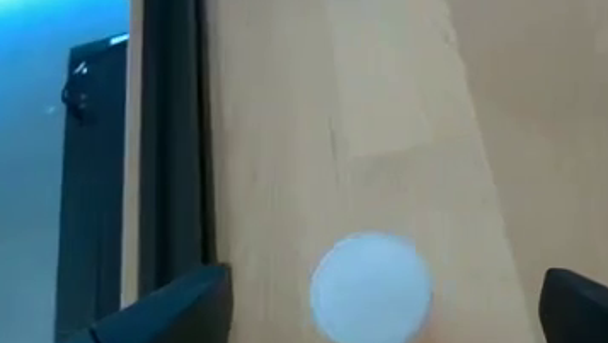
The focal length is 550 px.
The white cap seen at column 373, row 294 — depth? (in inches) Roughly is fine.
5
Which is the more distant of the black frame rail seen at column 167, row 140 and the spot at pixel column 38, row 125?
spot at pixel column 38, row 125
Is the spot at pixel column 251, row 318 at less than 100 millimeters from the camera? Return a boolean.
False
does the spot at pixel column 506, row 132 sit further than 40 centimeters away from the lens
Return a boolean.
False
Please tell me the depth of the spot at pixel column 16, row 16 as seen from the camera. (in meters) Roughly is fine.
1.55
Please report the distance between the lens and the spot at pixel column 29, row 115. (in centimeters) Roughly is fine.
139
